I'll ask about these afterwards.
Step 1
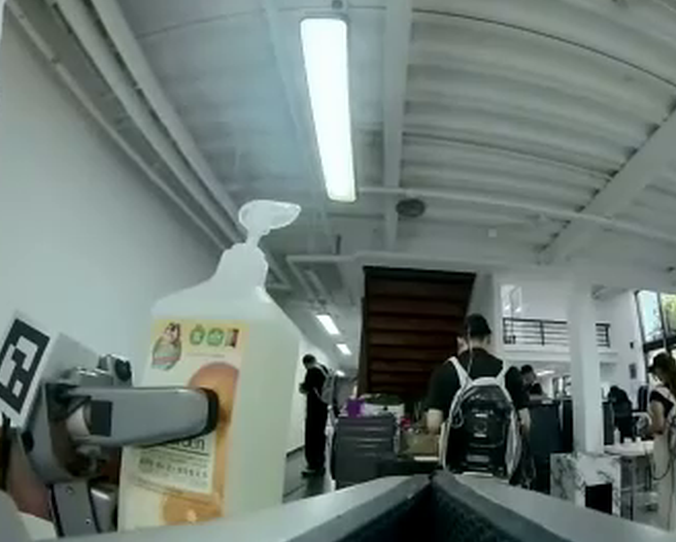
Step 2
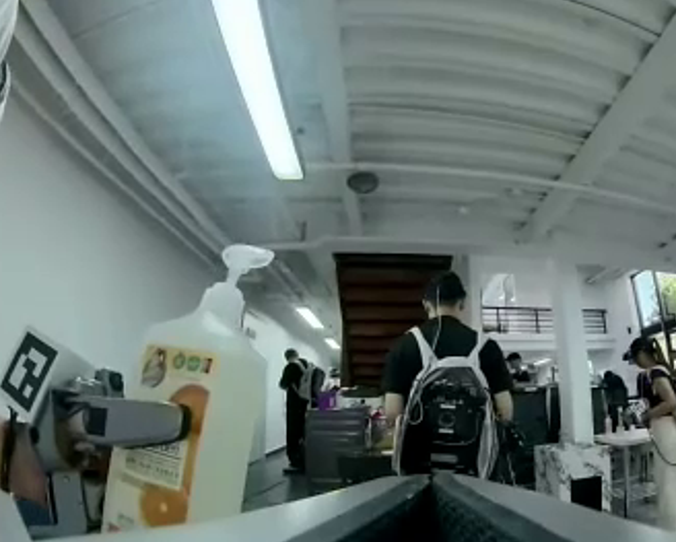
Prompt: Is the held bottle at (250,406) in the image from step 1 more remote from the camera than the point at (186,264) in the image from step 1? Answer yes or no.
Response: No

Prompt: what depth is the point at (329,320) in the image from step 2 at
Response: 4.94 m

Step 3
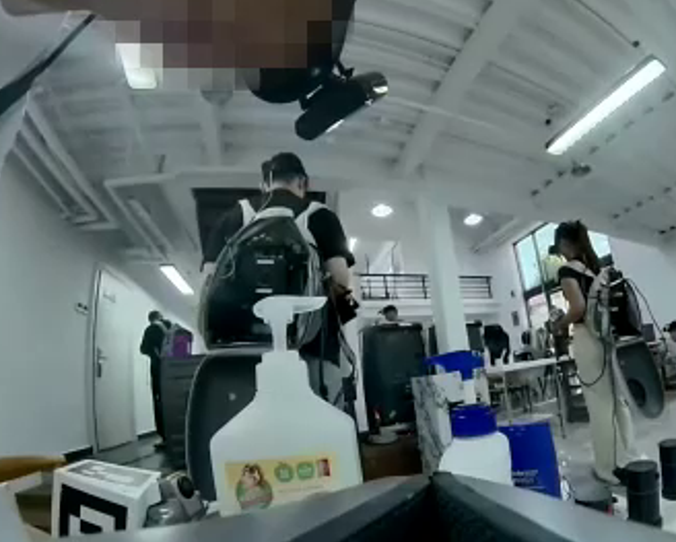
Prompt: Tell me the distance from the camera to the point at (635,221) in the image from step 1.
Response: 2.03 m

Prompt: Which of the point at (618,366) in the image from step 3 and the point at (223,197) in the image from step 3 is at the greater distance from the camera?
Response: The point at (223,197) in the image from step 3

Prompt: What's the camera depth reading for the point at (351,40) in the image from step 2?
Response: 1.52 m

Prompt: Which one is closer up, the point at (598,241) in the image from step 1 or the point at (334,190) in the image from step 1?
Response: The point at (334,190) in the image from step 1

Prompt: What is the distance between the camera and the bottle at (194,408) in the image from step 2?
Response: 0.22 m

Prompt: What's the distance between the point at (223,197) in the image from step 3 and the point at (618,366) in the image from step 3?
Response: 3.54 m

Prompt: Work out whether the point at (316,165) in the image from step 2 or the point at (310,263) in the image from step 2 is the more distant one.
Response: The point at (310,263) in the image from step 2

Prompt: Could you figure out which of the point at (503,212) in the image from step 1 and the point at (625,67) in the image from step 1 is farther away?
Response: The point at (503,212) in the image from step 1

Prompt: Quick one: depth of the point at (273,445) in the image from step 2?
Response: 4.56 m

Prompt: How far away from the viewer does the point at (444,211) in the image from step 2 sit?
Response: 2.76 m

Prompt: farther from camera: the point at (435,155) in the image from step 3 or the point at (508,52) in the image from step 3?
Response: The point at (435,155) in the image from step 3

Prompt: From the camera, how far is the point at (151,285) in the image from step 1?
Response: 2.44 m

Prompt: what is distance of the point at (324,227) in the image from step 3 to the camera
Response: 1.14 m

